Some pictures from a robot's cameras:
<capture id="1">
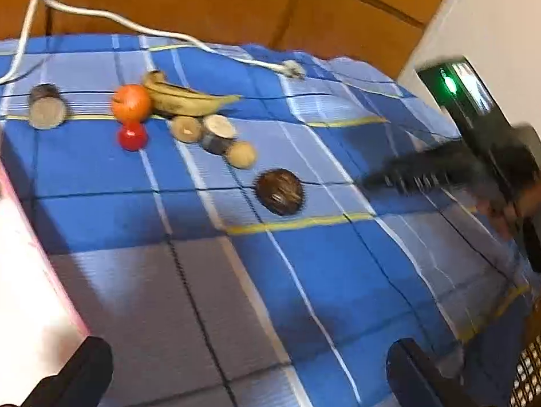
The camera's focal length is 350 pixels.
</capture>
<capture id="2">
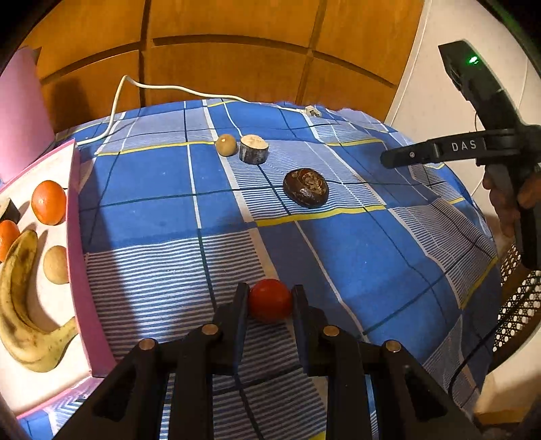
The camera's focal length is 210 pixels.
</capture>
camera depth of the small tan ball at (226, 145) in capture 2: 221 millimetres
